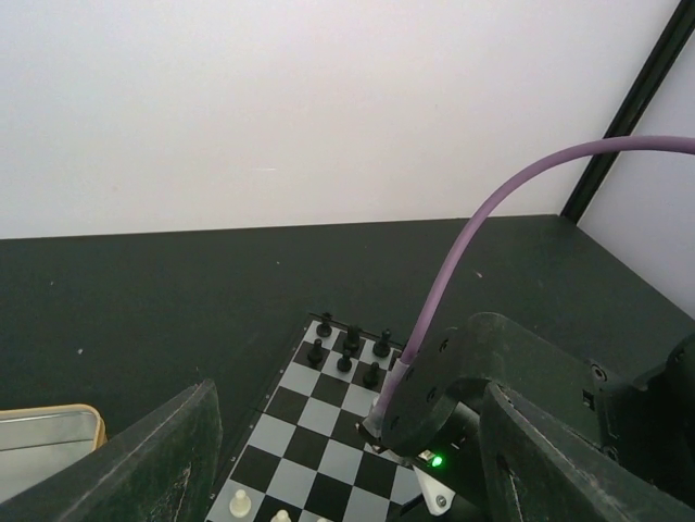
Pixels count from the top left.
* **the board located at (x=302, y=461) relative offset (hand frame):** Left by 0.042 m, down by 0.230 m, forward by 0.175 m.
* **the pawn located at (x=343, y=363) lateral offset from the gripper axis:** Left by 0.010 m.
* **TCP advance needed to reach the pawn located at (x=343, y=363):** 0.277 m.
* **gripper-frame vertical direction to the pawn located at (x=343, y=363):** Down.
